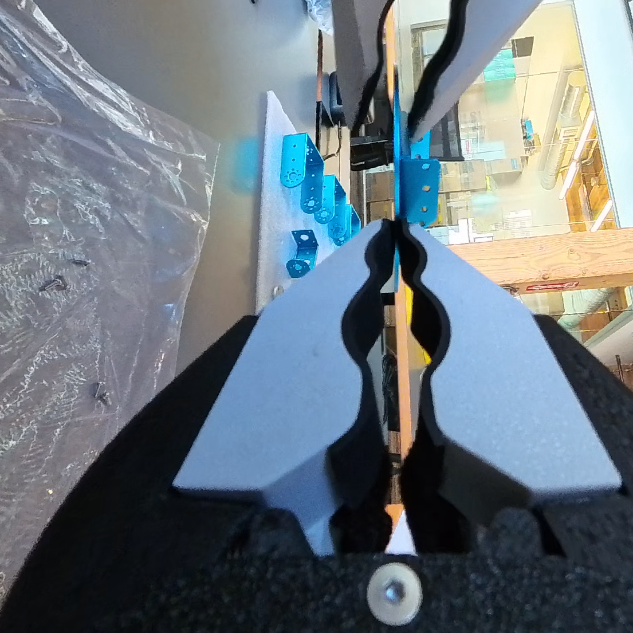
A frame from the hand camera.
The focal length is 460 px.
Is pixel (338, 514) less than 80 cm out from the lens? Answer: yes
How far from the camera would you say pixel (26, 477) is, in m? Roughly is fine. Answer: The depth is 0.21 m.
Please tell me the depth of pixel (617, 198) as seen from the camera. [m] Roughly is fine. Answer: 3.80 m from the camera.
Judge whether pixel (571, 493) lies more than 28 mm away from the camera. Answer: yes
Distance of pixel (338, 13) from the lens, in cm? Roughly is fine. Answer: Depth: 13 cm.
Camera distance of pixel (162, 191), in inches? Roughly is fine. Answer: Somewhere near 11 in.
